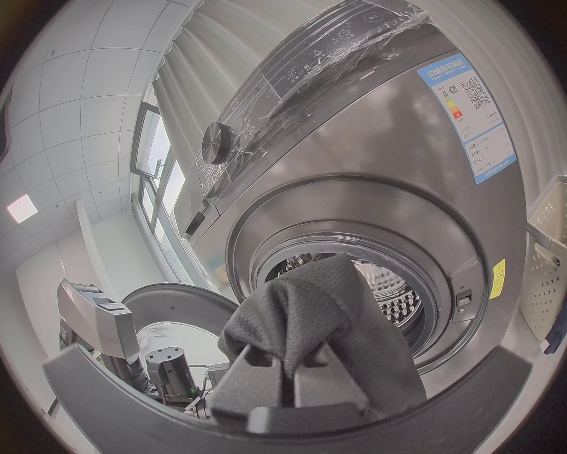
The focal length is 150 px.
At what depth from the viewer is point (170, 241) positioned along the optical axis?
227.3 cm

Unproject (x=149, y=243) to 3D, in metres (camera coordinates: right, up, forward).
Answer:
(-3.006, -0.371, 2.743)

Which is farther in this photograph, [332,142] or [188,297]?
[188,297]

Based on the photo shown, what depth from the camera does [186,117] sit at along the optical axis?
2.990 ft

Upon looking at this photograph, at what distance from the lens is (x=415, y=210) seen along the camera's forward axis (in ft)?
0.39

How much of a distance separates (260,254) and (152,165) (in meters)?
3.04

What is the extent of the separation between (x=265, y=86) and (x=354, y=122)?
11.0 cm

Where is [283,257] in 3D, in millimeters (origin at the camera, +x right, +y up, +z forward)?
(0, -46, 221)

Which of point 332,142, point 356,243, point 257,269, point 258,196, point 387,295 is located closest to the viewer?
point 332,142

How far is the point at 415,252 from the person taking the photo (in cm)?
13.4

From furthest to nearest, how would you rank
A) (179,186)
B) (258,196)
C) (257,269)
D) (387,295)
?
(179,186)
(387,295)
(257,269)
(258,196)

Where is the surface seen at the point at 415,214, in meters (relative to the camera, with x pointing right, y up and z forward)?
(0.128, 0.012, 0.121)

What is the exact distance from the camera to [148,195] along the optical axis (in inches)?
91.25

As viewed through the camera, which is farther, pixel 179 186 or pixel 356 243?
pixel 179 186

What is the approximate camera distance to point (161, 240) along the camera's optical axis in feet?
8.85

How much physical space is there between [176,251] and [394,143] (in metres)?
2.96

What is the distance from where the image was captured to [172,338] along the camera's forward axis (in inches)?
9.86

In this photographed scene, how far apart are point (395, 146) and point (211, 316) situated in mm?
420

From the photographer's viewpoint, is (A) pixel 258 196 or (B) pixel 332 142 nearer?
(B) pixel 332 142

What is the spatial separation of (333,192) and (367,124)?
75 millimetres

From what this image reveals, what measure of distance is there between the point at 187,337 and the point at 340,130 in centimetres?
45.8

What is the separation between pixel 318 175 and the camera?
0.15 meters

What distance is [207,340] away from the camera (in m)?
0.28
